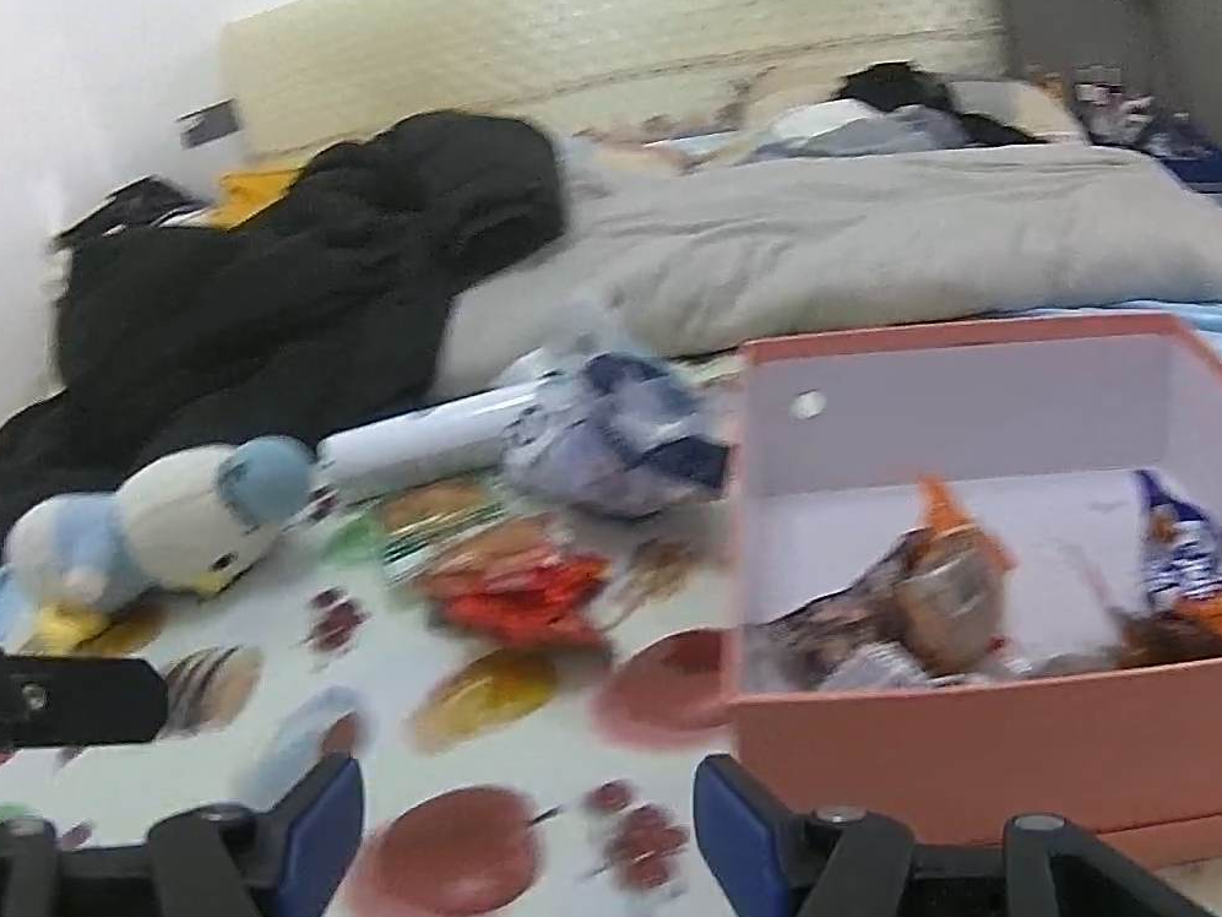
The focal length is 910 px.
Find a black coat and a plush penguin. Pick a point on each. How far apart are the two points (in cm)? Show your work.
Black coat: at (305, 320), depth ≈ 86.3 cm
Plush penguin: at (204, 514), depth ≈ 64.3 cm
Difference across the image ≈ 20.3 cm
Depth difference = 86.3 - 64.3 = 22.0 cm
Straight-line distance = √(difference across the image² + depth difference²) = √(20.3² + 22.0²) = 29.9 cm
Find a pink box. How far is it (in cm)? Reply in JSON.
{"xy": [1041, 414], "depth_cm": 54.4}
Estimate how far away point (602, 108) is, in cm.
188.3
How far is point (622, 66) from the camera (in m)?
1.828
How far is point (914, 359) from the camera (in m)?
0.548
